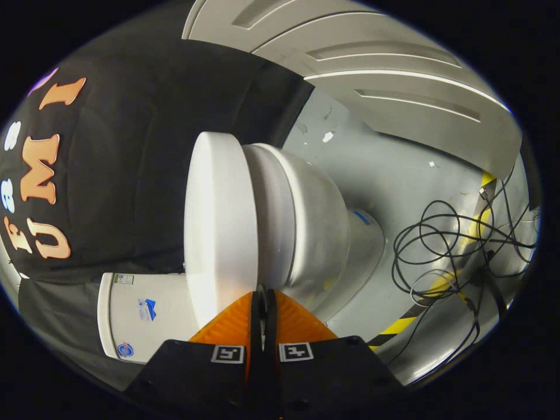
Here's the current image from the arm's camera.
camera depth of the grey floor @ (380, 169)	489mm
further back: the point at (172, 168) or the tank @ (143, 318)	the point at (172, 168)
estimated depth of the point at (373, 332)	349mm
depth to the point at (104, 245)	803mm
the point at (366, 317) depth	390mm
